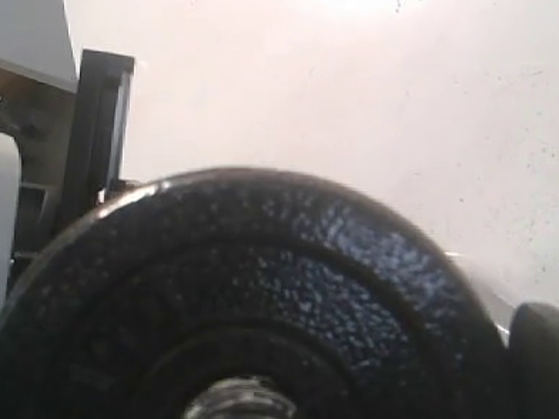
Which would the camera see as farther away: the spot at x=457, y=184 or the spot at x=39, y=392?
the spot at x=457, y=184
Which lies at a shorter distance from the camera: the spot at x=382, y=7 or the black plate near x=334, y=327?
the black plate near x=334, y=327
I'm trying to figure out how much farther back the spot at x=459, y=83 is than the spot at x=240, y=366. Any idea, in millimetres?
about 264 mm
